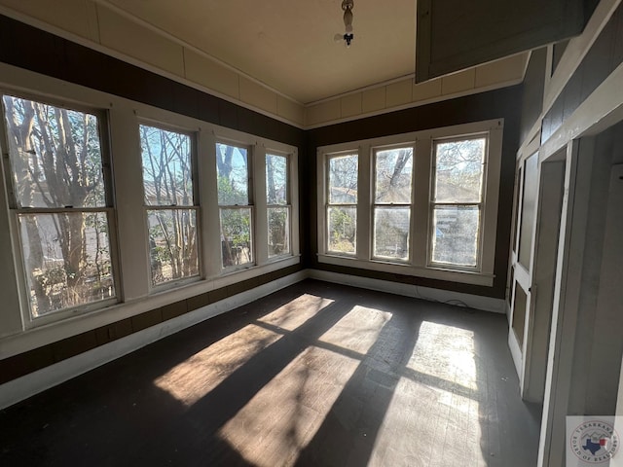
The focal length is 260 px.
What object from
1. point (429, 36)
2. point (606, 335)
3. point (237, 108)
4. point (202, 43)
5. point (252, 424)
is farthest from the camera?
point (237, 108)

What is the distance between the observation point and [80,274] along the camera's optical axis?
88.7 inches

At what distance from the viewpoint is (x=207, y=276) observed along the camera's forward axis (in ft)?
10.6

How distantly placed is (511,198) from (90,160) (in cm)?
455

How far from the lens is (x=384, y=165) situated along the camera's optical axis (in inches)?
160

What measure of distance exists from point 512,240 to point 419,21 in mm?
2776

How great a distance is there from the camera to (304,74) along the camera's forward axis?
3.59 metres

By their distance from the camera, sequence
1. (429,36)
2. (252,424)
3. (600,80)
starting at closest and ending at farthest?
(600,80) < (429,36) < (252,424)

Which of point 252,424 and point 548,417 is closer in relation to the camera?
point 548,417

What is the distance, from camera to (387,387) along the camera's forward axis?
203cm

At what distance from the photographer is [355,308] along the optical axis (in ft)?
11.6

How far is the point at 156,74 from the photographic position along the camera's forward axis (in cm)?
265

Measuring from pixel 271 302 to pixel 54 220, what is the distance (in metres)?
2.59

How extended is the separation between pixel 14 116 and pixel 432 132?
4.25m

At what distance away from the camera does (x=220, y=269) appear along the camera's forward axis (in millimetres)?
3396

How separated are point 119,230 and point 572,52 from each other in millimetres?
3388

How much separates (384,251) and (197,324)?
294cm

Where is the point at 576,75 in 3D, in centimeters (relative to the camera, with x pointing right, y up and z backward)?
(118, 71, -114)

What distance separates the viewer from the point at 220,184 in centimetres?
341

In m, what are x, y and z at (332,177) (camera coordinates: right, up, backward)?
(0.38, 1.02, -4.64)

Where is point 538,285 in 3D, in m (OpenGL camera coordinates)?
(1.56, -0.36, -1.76)

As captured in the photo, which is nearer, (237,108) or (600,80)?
(600,80)

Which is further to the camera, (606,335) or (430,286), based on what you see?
(430,286)
